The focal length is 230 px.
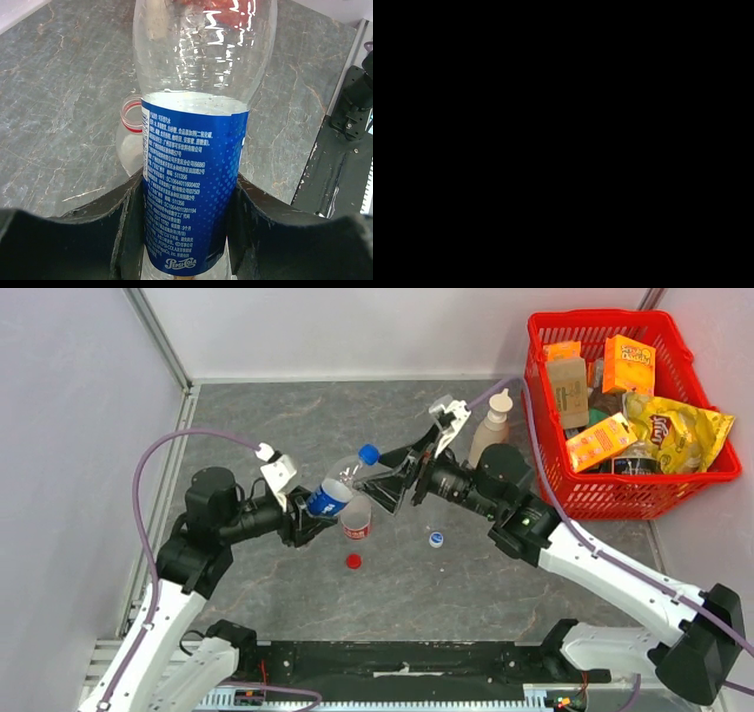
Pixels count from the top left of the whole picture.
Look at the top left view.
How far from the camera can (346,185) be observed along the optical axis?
42.4 cm

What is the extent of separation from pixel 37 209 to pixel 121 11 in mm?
485

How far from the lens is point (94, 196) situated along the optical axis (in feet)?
1.236

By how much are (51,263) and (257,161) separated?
1.407ft

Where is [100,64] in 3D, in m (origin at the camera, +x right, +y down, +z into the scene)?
(-0.194, -0.165, 0.492)

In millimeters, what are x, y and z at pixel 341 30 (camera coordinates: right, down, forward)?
(412, -300, 616)

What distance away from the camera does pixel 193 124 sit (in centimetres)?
8.6

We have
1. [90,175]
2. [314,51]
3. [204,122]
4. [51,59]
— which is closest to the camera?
[204,122]

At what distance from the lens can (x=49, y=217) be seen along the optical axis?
33mm

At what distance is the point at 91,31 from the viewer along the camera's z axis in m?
0.531

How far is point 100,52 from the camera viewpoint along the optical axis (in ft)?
1.661

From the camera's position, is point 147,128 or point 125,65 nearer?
point 147,128

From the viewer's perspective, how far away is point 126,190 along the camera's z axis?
9.8 centimetres

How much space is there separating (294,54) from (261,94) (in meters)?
0.162

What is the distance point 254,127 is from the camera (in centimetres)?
46.1

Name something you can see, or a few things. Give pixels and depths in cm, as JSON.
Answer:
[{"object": "label", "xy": [195, 175], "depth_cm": 9.1}]

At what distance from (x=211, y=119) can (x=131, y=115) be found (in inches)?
5.29

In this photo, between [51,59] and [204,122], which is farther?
[51,59]
